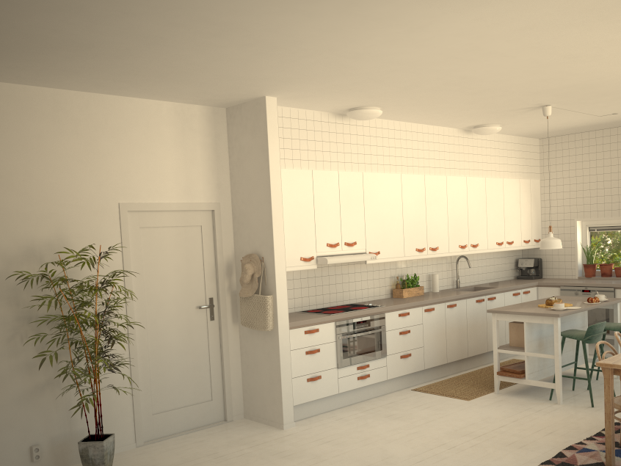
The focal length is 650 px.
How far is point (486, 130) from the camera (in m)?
7.748
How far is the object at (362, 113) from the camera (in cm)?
636.9
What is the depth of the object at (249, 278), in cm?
582.0
